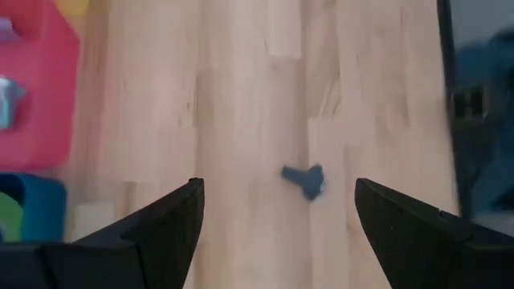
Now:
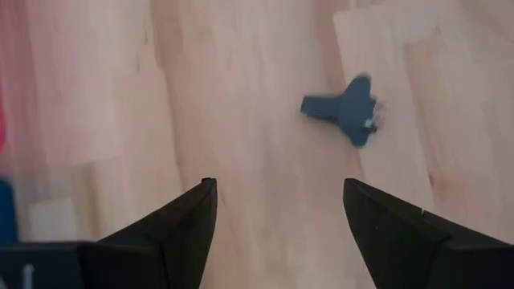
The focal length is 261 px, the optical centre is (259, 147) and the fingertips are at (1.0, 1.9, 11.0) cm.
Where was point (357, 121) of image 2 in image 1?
[313, 185]
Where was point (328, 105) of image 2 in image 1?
[297, 175]
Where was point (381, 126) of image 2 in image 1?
[325, 191]
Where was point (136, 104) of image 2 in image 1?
[172, 148]
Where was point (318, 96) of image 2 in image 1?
[292, 168]
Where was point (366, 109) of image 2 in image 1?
[319, 179]
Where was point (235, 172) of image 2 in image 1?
[230, 207]
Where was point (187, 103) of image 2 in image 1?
[208, 155]
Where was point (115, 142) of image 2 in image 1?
[151, 171]
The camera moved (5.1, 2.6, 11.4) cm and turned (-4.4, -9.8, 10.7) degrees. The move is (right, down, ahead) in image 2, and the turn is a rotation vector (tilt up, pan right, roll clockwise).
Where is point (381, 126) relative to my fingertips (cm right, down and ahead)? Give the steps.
In image 1: (325, 191)
Lens distortion: small
Without the rotation = (325, 191) rotated by (4.4, 9.8, -10.7) degrees = (380, 155)
Parallax in y = 155 - 126 = 29 px
Pixels from centre = 155 - 147 = 8 px
Depth = (focal length × move down - pixels from centre × move ahead) / parallax = (261 × 2.6 - 8 × 11.4) / 29 = (678.6 - 91.2) / 29 = 587.4 / 29 = 20.3 cm
Right of the camera = (x - centre x) × depth / focal length = (381 - 259) × 20.3 / 261 = 9.5 cm
Down from the camera = (y - centre y) × depth / focal length = (126 - 147) × 20.3 / 261 = -1.6 cm
Offset = (right, down, depth) - fingertips = (9.5, -1.6, 20.3) - (1.0, 1.9, 11.0) = (8.5, -3.5, 9.3) cm
Between the fingers? no
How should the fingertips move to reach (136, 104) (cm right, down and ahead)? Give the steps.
In image 1: (172, 148)
Lens distortion: small
Without the rotation = (172, 148) rotated by (4.4, 9.8, -10.7) degrees = (219, 140)
Parallax in x = 219 - 136 = 83 px
Pixels from centre = 219 - 259 = -40 px
Depth = (focal length × move right - pixels from centre × move ahead) / parallax = (261 × 5.1 - (-40) × 11.4) / 83 = (1331.1 - (-456)) / 83 = 1787.1 / 83 = 21.5 cm
Right of the camera = (x - centre x) × depth / focal length = (136 - 259) × 21.5 / 261 = -10.1 cm
Down from the camera = (y - centre y) × depth / focal length = (104 - 147) × 21.5 / 261 = -3.5 cm
Offset = (right, down, depth) - fingertips = (-10.1, -3.5, 21.5) - (1.0, 1.9, 11.0) = (-11.1, -5.4, 10.5) cm
Between the fingers? no
